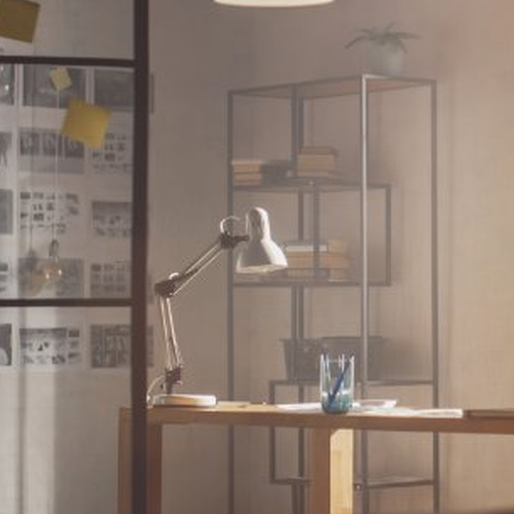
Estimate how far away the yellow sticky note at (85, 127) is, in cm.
529.3
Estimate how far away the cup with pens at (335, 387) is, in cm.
585.9
